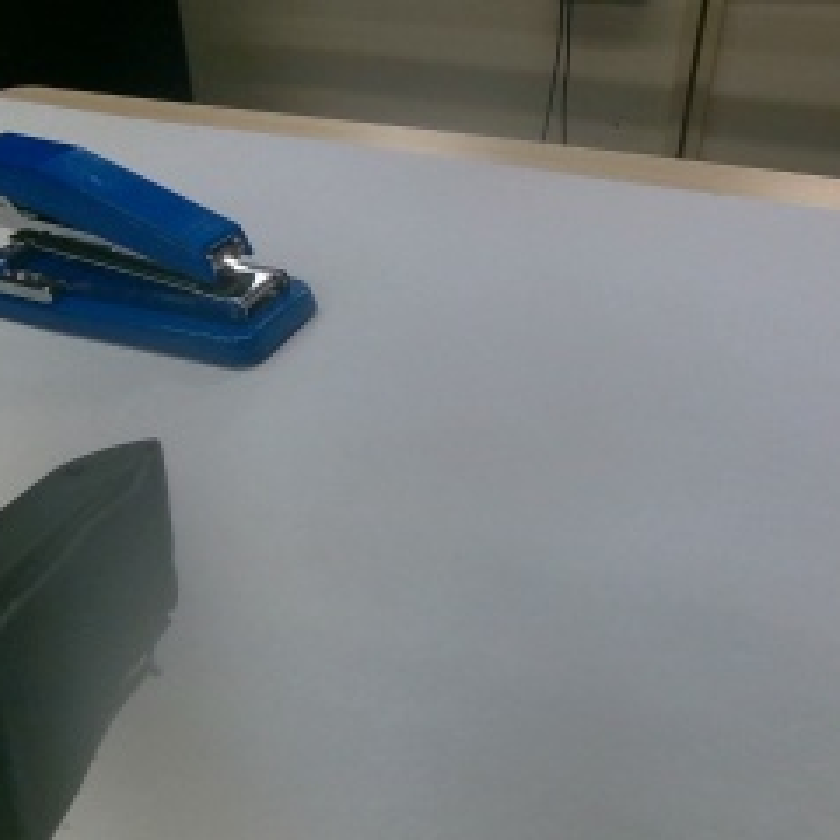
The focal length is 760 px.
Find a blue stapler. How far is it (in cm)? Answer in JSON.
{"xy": [124, 267], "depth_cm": 27.3}
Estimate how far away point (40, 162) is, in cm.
26.6
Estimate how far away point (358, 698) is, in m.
0.164
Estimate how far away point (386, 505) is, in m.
0.209
